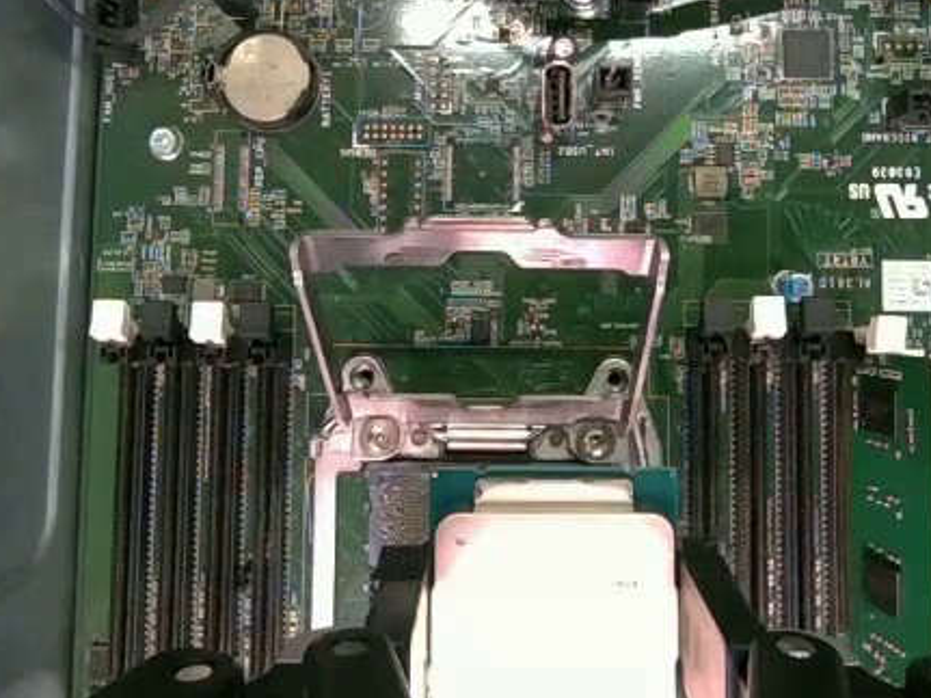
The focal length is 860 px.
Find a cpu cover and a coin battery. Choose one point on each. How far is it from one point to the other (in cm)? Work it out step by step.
Cpu cover: at (476, 249), depth ≈ 19.2 cm
Coin battery: at (266, 81), depth ≈ 19.0 cm
Gap across the image ≈ 6.0 cm
Depth gap = 19.2 - 19.0 = 0.2 cm
Straight-line distance = √(gap across the image² + depth gap²) = √(6.0² + 0.2²) = 6.0 cm
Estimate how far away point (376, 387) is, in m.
0.188
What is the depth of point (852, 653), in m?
0.177
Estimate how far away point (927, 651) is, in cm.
15.6
